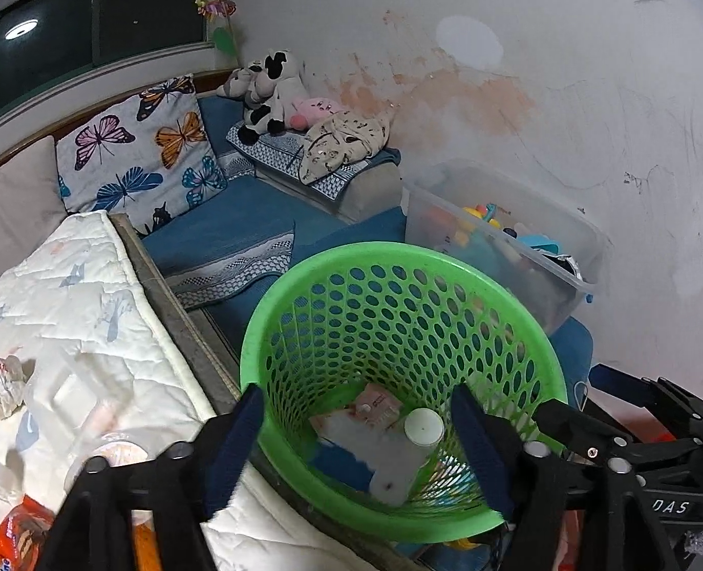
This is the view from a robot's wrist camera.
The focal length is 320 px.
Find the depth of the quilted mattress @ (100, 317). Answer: about 22.7 centimeters
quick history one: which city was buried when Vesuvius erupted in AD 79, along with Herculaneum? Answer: Pompeii was buried along with Herculaneum.
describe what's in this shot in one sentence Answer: A gripper camera looks down on a green plastic basket with a few items in it, next to a white quilted bed surface, with a blue-covered sofa, cushions, stuffed toys and a clear bin of small items behind.
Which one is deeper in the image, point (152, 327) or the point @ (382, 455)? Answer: the point @ (382, 455)
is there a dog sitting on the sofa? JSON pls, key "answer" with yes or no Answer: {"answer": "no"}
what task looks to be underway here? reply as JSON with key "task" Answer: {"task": "apparently picking up loose items and putting them in a basket"}
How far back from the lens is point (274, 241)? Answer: about 82.0 centimeters
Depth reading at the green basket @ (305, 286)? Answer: about 27.6 centimeters
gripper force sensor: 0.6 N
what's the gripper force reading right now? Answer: The gripper force sensor reads 0.6 N.
